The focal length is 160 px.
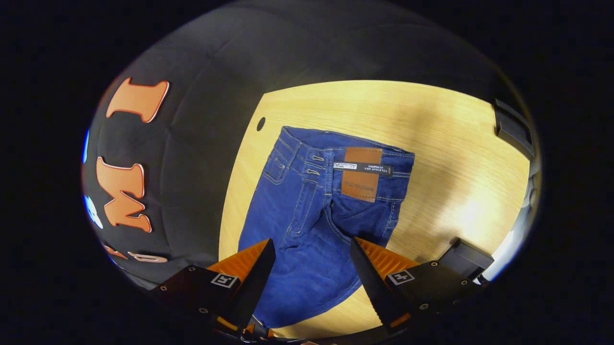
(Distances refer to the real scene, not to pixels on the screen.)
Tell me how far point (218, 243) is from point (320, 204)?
753 millimetres

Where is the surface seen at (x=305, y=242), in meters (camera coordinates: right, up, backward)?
(-0.004, -0.111, -0.206)

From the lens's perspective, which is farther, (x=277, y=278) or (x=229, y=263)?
(x=277, y=278)

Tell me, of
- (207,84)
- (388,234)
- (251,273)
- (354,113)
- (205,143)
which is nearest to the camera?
(251,273)

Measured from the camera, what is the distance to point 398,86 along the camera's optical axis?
0.536 ft

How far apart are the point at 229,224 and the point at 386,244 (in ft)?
1.852

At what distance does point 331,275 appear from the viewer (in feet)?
0.542

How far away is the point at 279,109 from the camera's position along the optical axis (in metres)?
0.378

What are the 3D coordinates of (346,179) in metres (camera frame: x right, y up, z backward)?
(0.042, -0.004, -0.162)

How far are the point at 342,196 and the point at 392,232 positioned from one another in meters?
0.076

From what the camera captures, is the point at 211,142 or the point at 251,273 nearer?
the point at 251,273

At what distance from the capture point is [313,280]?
0.181 meters

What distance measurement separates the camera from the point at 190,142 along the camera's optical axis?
0.380 meters

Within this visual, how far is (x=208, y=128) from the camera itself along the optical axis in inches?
15.97

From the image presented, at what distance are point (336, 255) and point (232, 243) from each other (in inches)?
19.21

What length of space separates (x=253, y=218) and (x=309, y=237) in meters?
0.198

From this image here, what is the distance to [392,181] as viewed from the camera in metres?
0.133

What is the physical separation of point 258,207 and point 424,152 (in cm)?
34.0

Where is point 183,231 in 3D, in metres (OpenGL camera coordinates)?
(-0.551, -0.277, -0.472)

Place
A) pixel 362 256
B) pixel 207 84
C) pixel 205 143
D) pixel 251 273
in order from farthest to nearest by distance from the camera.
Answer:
pixel 205 143 > pixel 207 84 > pixel 362 256 > pixel 251 273

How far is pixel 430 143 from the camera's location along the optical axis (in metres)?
0.132

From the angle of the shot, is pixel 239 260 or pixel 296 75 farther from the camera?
pixel 296 75

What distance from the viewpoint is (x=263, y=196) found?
0.331 m
